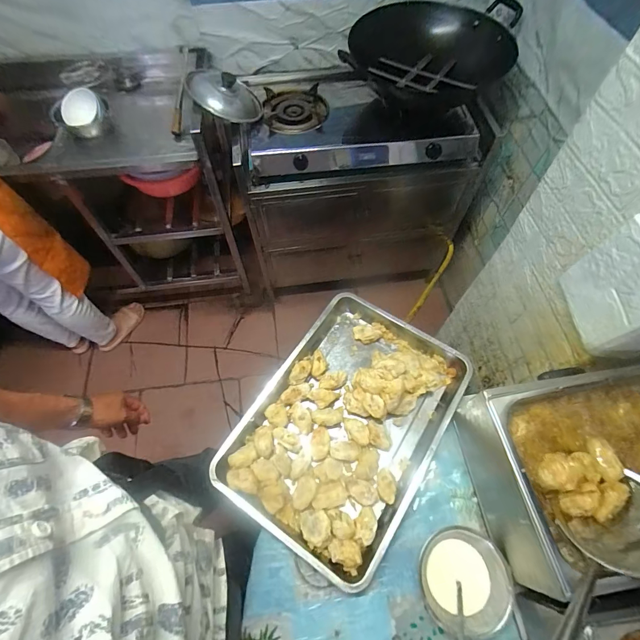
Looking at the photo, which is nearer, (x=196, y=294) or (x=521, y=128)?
(x=521, y=128)

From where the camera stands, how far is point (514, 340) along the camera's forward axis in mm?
898

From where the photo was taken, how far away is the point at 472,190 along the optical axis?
3.851ft

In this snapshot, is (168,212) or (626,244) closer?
(626,244)

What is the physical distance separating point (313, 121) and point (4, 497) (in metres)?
1.159

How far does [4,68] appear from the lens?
3.568 feet

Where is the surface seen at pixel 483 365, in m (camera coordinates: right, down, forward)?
(0.492, 0.136, 1.053)

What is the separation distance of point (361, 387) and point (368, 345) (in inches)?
5.28

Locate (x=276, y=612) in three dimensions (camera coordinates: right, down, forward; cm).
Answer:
(-7.4, 49.7, 59.5)

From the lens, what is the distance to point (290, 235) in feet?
4.144

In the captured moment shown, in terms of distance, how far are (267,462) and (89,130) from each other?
1.059 meters

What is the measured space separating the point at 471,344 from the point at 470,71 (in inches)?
33.57

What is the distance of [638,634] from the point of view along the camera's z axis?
444 millimetres

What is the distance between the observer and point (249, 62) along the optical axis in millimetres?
1220

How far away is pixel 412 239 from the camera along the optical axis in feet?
4.472

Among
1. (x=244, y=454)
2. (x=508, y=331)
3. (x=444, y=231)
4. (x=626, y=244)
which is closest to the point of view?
(x=626, y=244)

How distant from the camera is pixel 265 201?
1107mm

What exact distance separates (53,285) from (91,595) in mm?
1154

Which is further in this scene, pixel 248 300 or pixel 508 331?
pixel 248 300

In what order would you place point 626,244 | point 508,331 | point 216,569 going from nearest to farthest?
point 216,569
point 626,244
point 508,331

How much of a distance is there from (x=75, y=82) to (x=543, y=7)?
1385 mm

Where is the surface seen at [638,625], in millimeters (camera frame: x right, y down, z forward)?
(405, 389, 445)

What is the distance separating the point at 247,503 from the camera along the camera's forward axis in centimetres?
62.9
